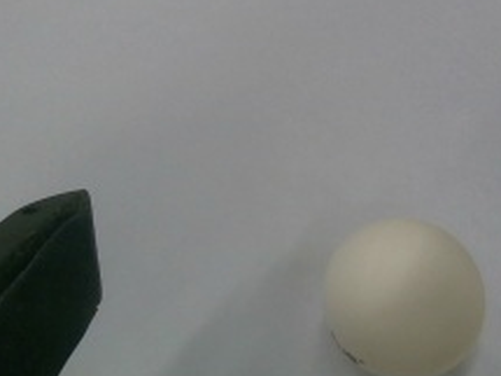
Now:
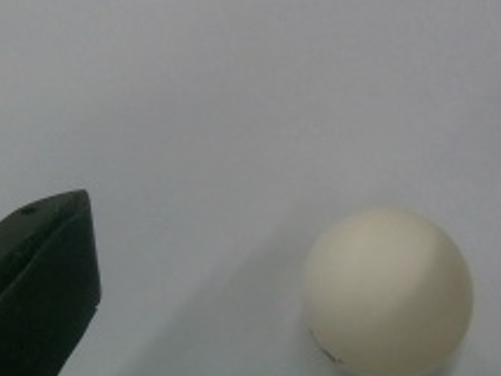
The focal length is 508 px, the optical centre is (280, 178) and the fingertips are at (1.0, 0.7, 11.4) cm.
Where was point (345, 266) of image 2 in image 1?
[363, 274]
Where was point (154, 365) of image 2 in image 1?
[183, 370]
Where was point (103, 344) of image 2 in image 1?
[134, 351]
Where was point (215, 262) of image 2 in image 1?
[239, 273]
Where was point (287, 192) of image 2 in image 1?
[306, 206]
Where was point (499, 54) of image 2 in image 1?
out of view
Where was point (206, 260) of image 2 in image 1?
[230, 271]
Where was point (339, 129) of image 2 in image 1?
[353, 145]
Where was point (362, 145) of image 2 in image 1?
[376, 160]
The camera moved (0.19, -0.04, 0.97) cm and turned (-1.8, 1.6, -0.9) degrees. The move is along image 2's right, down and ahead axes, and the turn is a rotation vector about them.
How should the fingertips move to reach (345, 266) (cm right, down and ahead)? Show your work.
Same point in image 1: (363, 274)
Lens distortion: small
Corrected for the turn = (363, 274) rotated by (1.8, -1.6, 0.9) degrees = (347, 258)
Parallax in y = 258 - 266 = -8 px, too small to triangulate
Depth ≈ 10.8 cm
Right of the camera = (x - centre x) * depth / focal length = (345 - 280) * 10.8 / 508 = 1.4 cm
Down from the camera = (y - centre y) * depth / focal length = (266 - 178) * 10.8 / 508 = 1.9 cm
Offset = (right, down, depth) - fingertips = (1.4, 1.9, 10.8) - (1.0, 0.7, 11.4) = (0.4, 1.2, -0.6) cm
Is that point where the fingertips would close? yes
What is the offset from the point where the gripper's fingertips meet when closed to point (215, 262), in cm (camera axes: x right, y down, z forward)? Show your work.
Same point in image 1: (239, 273)
Lens distortion: small
Corrected for the turn = (239, 273) rotated by (1.8, -1.6, 0.9) degrees = (224, 256)
Parallax in x = 224 - 215 = 9 px, too small to triangulate
Depth ≈ 14.4 cm
Right of the camera = (x - centre x) * depth / focal length = (215 - 280) * 14.4 / 508 = -1.8 cm
Down from the camera = (y - centre y) * depth / focal length = (262 - 178) * 14.4 / 508 = 2.4 cm
Offset = (right, down, depth) - fingertips = (-1.8, 2.4, 14.4) - (1.0, 0.7, 11.4) = (-2.8, 1.7, 3.0) cm
Is that point where the fingertips would close? no
